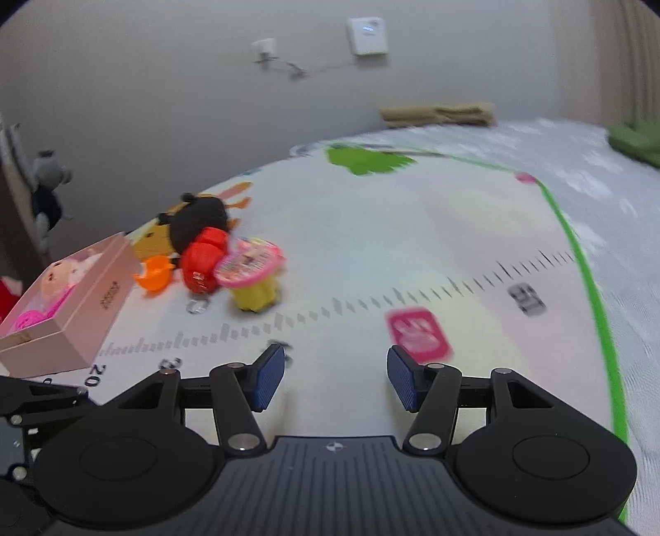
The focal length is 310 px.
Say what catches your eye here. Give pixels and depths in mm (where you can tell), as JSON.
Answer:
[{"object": "doll", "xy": [66, 271]}, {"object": "grey plush", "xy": [47, 181]}, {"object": "box", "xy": [88, 307], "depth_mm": 254}]

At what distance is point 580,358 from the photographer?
0.153 meters

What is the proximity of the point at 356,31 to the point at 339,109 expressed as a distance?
1.105 ft

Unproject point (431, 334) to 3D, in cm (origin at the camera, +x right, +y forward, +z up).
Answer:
(6.6, 20.2, -3.8)

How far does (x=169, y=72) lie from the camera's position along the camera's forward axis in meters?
0.872

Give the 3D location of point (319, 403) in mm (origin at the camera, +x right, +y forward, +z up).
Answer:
(-9, 177, -75)

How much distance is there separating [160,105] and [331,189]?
1044 mm

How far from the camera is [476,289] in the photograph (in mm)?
231

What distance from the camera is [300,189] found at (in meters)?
0.432

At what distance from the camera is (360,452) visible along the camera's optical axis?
0.167 ft

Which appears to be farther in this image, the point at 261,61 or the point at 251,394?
the point at 261,61

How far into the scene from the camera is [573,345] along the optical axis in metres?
0.162

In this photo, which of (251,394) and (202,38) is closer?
(251,394)

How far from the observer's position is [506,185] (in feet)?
1.295

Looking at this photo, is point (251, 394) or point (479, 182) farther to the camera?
point (479, 182)

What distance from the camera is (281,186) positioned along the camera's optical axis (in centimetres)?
45.8

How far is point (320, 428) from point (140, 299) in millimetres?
292

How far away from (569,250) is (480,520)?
30.9 centimetres
